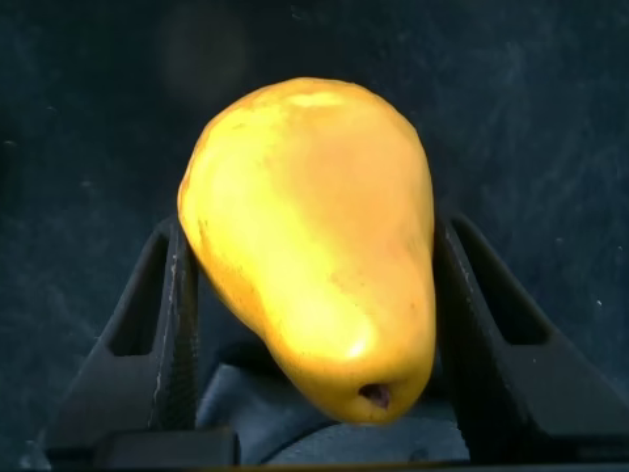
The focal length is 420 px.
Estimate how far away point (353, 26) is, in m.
0.152
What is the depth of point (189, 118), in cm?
14.3
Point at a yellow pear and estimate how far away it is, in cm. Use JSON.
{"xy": [313, 243], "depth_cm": 8.4}
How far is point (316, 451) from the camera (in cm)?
15.3
